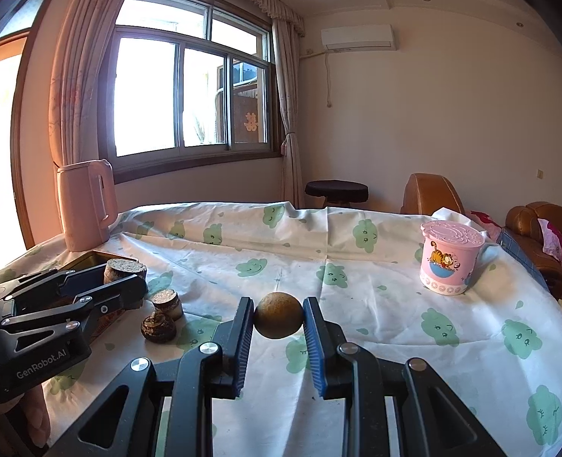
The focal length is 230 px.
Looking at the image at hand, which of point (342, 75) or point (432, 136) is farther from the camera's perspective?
point (342, 75)

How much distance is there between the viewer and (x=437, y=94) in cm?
162.2

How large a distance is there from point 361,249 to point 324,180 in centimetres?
223.1

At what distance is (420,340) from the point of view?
0.626 ft

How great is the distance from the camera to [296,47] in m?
2.04

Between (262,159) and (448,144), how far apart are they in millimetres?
1865

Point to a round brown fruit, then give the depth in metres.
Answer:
(278, 315), 0.105 metres

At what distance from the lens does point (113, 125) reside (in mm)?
966

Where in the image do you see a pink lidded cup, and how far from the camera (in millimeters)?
(449,261), 245 millimeters

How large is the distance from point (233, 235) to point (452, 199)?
1.18 meters

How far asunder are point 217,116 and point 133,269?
1.93 meters

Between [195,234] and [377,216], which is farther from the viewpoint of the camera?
[195,234]

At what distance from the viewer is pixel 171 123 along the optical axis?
4.539ft

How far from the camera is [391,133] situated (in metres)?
2.02

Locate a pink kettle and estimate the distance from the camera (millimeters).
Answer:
(85, 206), 409 millimeters

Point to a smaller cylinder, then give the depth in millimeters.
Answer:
(166, 304), 223 millimeters

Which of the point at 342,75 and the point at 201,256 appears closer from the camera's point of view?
the point at 201,256

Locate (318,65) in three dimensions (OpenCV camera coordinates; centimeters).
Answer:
(42.7, -185.9, 214.4)

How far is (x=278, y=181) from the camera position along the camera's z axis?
7.888 feet

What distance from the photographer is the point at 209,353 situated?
0.07 m

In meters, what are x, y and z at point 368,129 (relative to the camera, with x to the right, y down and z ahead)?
(0.901, -1.038, 2.131)
